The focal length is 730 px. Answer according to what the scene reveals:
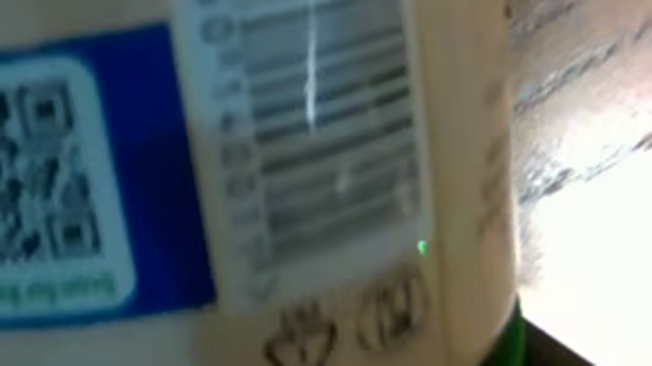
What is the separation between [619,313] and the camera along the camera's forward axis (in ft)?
0.385

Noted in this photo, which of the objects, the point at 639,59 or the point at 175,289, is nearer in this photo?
the point at 175,289

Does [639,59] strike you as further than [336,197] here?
Yes

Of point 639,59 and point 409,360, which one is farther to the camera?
point 639,59

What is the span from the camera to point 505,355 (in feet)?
0.249

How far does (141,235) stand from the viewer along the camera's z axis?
0.161 ft

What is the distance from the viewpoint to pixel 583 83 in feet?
0.338

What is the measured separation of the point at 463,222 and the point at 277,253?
1.9 centimetres

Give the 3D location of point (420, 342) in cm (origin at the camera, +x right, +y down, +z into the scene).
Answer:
(0.7, 1.3, 6.3)

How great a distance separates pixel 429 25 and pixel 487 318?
2.8 centimetres

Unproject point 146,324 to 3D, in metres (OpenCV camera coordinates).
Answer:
(-0.013, 0.010, 0.051)

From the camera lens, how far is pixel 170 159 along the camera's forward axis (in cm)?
4.8

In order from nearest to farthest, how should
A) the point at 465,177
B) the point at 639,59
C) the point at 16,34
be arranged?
the point at 16,34 < the point at 465,177 < the point at 639,59

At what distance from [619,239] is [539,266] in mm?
11

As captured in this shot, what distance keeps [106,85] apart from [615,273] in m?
0.090

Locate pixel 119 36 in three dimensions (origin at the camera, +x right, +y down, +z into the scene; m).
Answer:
(-0.013, -0.009, 0.045)

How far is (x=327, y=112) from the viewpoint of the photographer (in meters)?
0.053

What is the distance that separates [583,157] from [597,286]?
2.1cm

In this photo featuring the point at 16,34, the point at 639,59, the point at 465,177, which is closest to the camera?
the point at 16,34

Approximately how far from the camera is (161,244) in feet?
0.163

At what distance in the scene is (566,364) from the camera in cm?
8.4

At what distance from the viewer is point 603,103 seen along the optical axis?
0.342 feet
